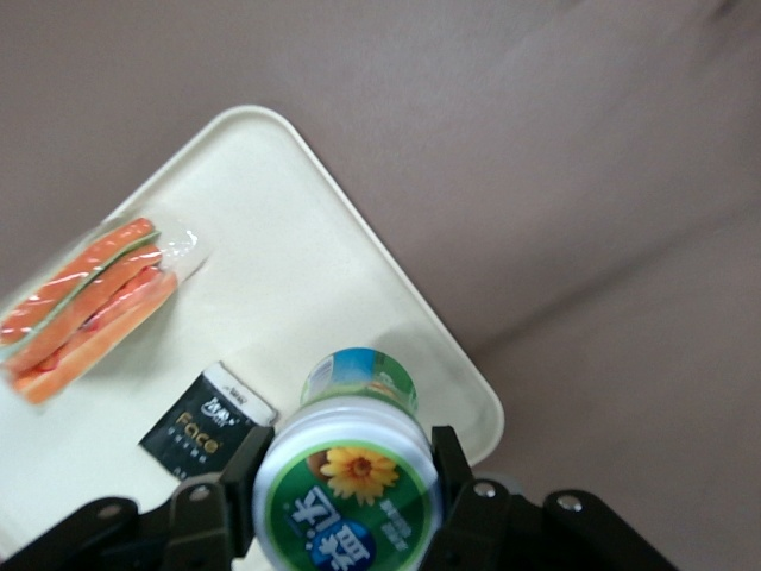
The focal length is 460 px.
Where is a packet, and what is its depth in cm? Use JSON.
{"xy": [207, 426], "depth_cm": 29.0}
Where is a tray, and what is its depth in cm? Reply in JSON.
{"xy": [308, 250], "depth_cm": 28.9}
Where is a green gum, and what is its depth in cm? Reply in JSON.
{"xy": [351, 475], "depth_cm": 12.2}
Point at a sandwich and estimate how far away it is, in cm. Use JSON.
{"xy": [83, 309], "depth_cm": 24.0}
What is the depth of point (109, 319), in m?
0.25
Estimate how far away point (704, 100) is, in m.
0.25
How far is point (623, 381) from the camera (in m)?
0.29
